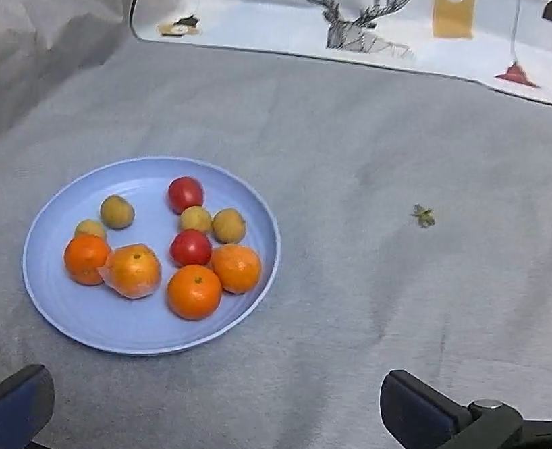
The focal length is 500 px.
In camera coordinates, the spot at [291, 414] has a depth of 31.3 centimeters.
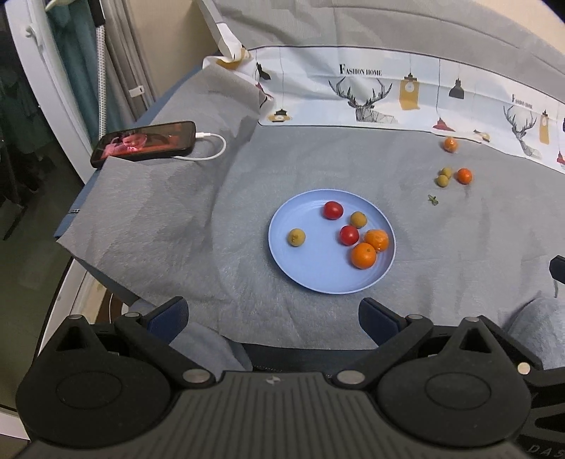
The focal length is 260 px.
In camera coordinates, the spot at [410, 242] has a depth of 40.2 centimeters.
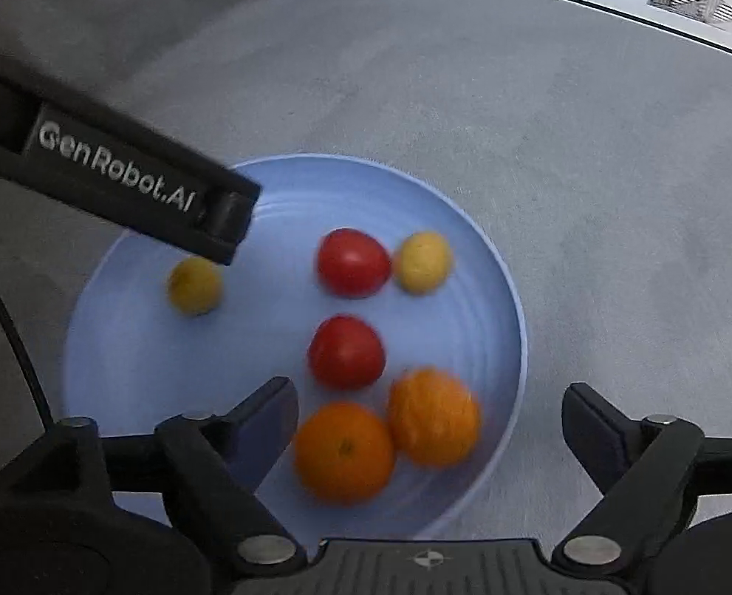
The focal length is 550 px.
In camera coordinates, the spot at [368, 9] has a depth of 38.8 centimeters.
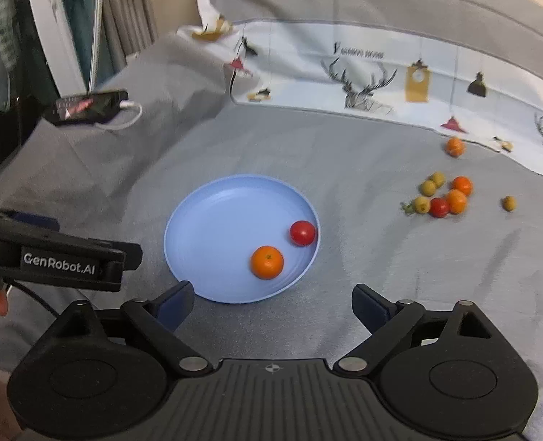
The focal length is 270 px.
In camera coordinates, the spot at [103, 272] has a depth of 11.8 centimeters.
